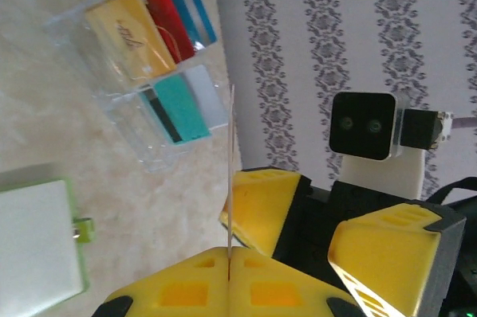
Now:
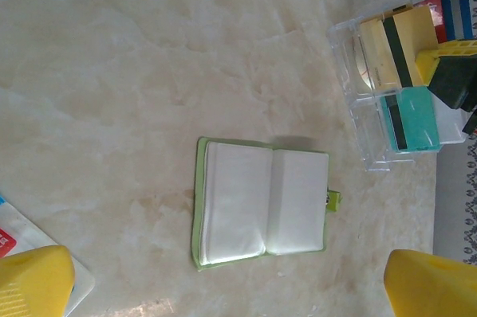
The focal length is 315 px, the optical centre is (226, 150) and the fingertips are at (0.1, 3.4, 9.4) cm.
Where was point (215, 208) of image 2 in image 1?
out of view
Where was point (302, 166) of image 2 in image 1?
[21, 208]
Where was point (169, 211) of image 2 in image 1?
out of view
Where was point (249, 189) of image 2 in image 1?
out of view
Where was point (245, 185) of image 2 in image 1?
out of view
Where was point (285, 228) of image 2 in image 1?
[12, 295]
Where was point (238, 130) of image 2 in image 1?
out of view
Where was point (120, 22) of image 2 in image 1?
out of view
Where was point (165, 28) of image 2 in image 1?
out of view
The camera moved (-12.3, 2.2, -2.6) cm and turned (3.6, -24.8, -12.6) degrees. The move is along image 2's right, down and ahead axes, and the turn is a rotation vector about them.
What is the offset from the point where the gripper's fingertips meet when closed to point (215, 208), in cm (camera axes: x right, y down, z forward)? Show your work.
In image 1: out of view, so can't triangulate
Estimated depth ≈ 25.3 cm
Right of the camera = (x − centre x) × depth ÷ focal length = (215 − 226) × 25.3 ÷ 315 = -0.9 cm
Down from the camera = (y − centre y) × depth ÷ focal length = (208 − 150) × 25.3 ÷ 315 = 4.7 cm
Offset = (right, down, depth) − fingertips = (-0.9, 4.7, 25.3) − (0.1, 3.4, 9.4) = (-1.0, 1.3, 15.9) cm
Between the fingers? no
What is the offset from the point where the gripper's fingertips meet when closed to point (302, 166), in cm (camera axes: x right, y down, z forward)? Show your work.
In image 1: (21, 208)
Lens distortion: small
With the camera's turn undone = (21, 208) rotated by (-3.6, 24.8, 12.6) degrees = (170, 192)
Shift in x = 170 − 302 = -132 px
Pixels from centre = 170 − 226 = -56 px
Depth = (focal length × move right − pixels from centre × move ahead) ÷ shift = (315 × (-12.3) − (-56) × (-2.6)) ÷ (-132) = (-3874.5 − 145.6) ÷ (-132) = -4020.1 ÷ (-132) = 30.5 cm
Right of the camera = (x − centre x) × depth ÷ focal length = (302 − 226) × 30.5 ÷ 315 = 7.4 cm
Down from the camera = (y − centre y) × depth ÷ focal length = (166 − 150) × 30.5 ÷ 315 = 1.5 cm
Offset = (right, down, depth) − fingertips = (7.4, 1.5, 30.5) − (0.1, 3.4, 9.4) = (7.3, -1.9, 21.1) cm
Between the fingers? no
